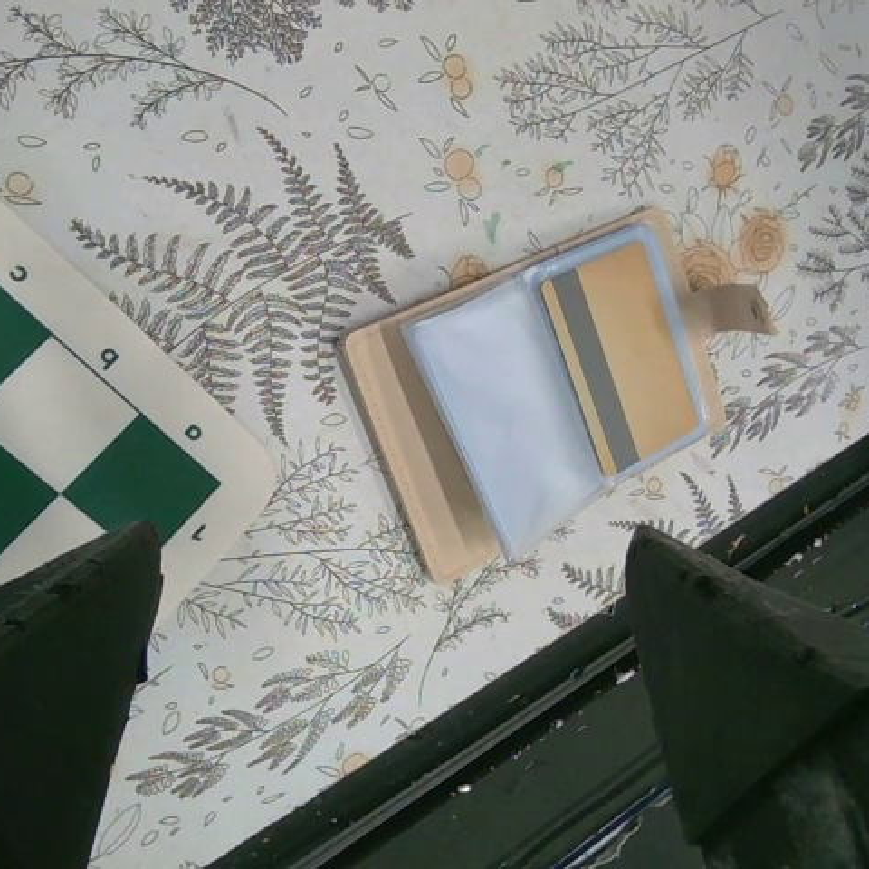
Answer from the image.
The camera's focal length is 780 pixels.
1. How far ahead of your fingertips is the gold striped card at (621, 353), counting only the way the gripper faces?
153 millimetres.
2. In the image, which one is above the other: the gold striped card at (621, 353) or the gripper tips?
The gold striped card at (621, 353).
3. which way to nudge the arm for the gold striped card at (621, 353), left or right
Right.
